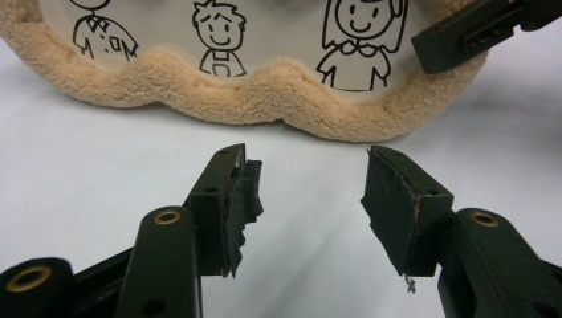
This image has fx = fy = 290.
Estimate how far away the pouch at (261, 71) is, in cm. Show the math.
Real size ≈ 28.1 cm
Edges: (37, 71), (477, 71)
Size in pixels = 477 - 37 = 440 px
Depth = focal length * real size / size in pixels = 290 * 28.1 / 440 = 18.5 cm
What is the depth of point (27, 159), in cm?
18.4
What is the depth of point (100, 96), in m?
0.20
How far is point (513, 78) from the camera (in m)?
0.25
